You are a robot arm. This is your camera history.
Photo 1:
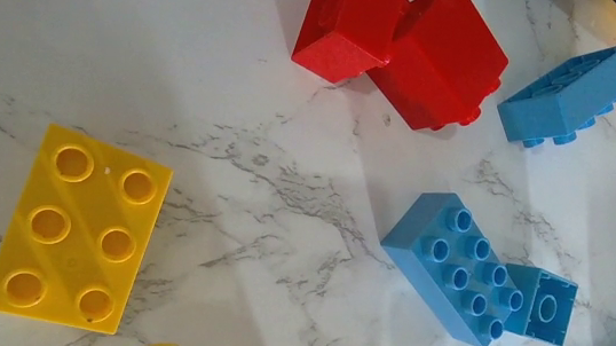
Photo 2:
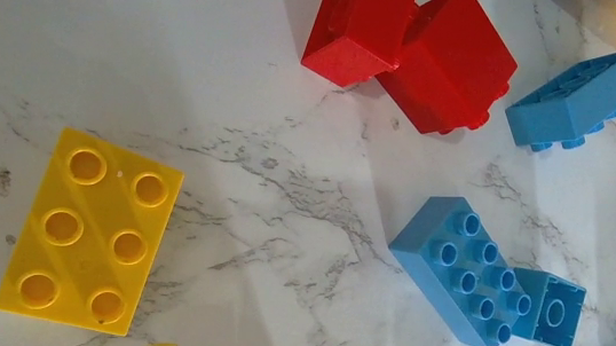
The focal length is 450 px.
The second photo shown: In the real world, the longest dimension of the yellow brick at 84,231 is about 0.047 meters.
